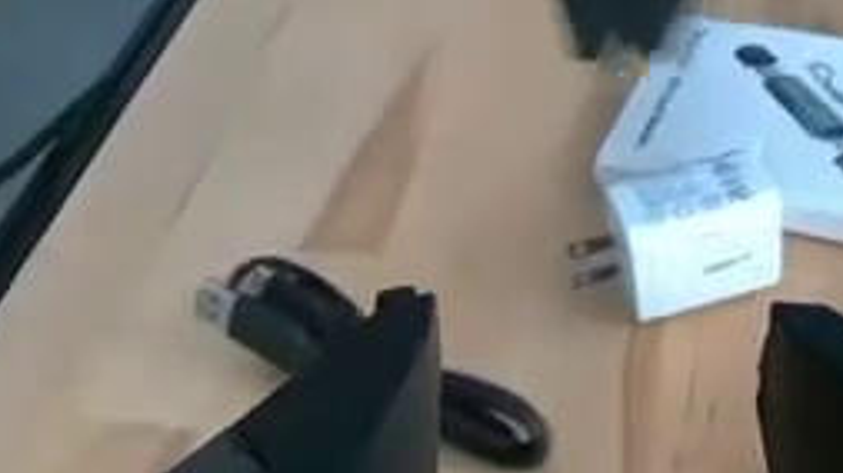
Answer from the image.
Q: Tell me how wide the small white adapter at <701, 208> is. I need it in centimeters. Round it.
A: Looks like 5 centimeters.
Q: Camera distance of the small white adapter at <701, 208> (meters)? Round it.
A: That's 0.30 meters.
